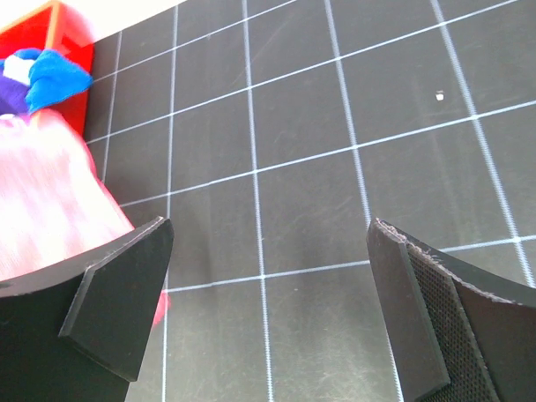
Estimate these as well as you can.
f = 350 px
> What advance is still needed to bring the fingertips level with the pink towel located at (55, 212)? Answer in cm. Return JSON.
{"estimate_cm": 6.4}
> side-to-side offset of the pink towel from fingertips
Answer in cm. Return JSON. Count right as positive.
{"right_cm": -15.7}
